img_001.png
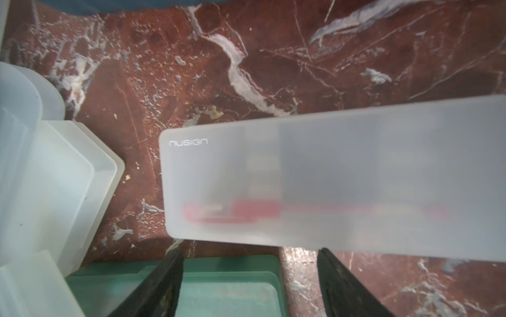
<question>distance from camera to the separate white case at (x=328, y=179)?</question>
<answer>10.1 cm</answer>
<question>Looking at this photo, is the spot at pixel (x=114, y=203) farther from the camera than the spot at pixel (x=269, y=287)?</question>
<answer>yes</answer>
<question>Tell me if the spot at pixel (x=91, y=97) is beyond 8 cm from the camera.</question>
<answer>yes</answer>
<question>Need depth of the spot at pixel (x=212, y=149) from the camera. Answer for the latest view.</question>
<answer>11.1 cm</answer>
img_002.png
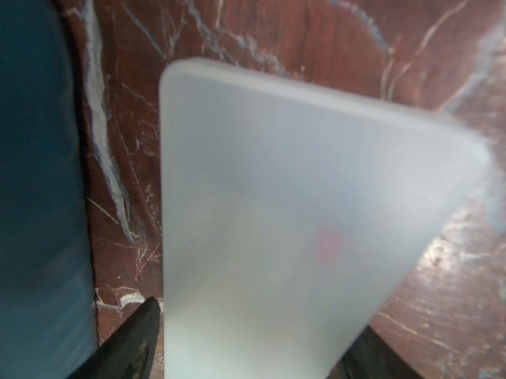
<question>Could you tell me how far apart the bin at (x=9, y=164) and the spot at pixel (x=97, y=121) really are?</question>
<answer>3.6 cm</answer>
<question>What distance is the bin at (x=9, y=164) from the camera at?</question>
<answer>6.1 cm</answer>
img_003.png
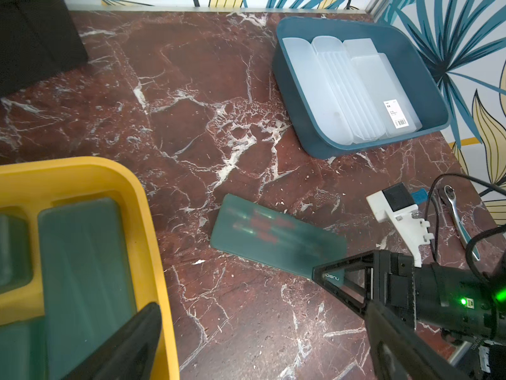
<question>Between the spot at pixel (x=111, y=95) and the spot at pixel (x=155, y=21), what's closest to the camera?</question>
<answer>the spot at pixel (x=111, y=95)</answer>
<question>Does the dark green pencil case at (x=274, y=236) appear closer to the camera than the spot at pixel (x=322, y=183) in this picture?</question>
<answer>yes</answer>
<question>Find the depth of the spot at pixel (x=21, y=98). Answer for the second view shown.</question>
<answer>5.9 cm</answer>
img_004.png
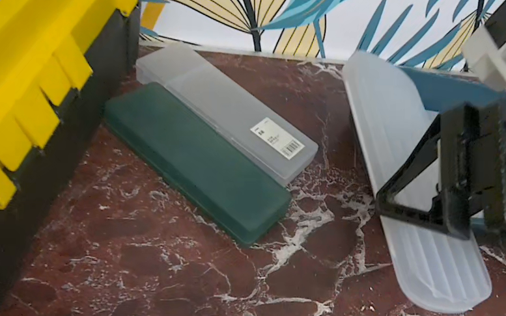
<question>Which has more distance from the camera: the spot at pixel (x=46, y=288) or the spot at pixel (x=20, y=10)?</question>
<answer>the spot at pixel (x=46, y=288)</answer>
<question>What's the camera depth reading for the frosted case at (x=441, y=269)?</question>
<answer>27.2 cm</answer>
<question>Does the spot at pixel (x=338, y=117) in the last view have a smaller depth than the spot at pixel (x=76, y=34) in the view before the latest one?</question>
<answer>no</answer>
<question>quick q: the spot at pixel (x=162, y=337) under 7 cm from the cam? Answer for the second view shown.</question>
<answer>no</answer>
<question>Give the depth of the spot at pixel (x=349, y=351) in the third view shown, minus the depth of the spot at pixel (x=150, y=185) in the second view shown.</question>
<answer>20.1 cm</answer>
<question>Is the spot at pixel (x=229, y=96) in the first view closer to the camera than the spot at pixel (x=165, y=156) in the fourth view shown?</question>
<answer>yes</answer>
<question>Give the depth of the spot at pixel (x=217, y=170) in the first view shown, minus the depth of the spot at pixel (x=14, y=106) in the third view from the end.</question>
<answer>5.5 cm</answer>
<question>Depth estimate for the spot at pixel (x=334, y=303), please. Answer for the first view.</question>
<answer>8.1 cm</answer>
